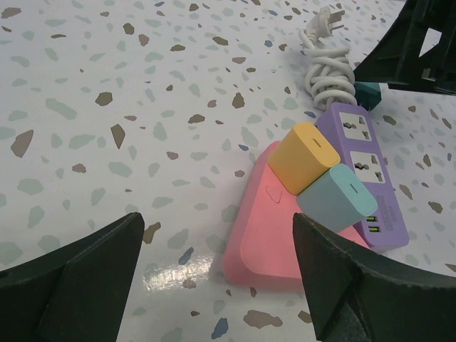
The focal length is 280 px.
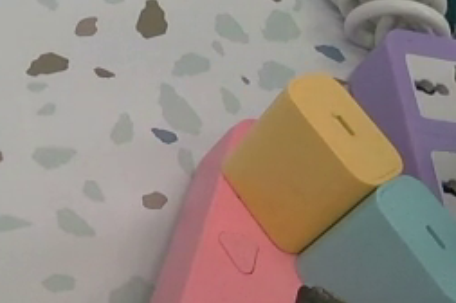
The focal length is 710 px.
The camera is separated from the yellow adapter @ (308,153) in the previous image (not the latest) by 0.203 m.
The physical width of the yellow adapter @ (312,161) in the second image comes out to 0.048 m.
